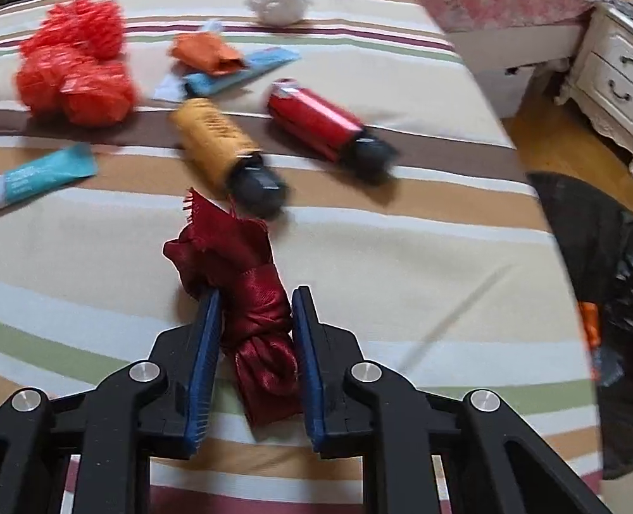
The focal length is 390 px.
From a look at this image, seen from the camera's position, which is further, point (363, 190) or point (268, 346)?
point (363, 190)

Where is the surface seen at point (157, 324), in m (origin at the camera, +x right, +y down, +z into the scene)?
(-0.055, 0.025, 0.129)

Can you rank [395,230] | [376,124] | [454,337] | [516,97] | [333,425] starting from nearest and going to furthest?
[333,425] < [454,337] < [395,230] < [376,124] < [516,97]

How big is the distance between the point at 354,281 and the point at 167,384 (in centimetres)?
8.7

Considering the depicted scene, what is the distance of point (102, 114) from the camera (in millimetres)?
167

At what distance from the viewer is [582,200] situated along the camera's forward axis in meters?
0.314

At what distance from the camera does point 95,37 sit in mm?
192

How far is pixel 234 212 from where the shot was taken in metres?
0.160

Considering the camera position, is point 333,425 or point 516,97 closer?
point 333,425

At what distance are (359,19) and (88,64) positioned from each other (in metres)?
0.224

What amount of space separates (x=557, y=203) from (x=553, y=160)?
1.164m

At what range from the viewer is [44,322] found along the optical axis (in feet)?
0.398

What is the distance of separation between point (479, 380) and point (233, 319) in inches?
3.60

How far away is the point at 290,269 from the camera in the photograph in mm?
148

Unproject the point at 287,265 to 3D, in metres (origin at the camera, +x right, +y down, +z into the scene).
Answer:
(-0.011, 0.003, 0.149)

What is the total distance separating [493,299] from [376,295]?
0.051 m

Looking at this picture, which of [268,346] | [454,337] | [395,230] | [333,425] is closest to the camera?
[333,425]

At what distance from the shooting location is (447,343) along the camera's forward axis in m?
0.138

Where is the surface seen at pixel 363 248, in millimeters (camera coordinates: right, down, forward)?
(19, -3, 157)

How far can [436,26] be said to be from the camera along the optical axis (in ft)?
0.973

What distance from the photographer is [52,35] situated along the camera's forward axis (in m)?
0.174

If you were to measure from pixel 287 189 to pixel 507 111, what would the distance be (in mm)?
1454
